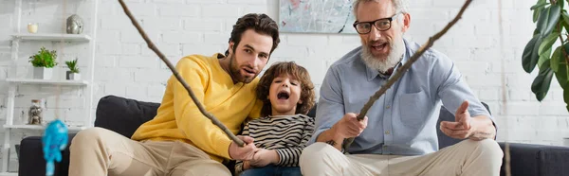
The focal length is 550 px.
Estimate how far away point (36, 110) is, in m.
3.270
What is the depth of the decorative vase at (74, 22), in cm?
334.6
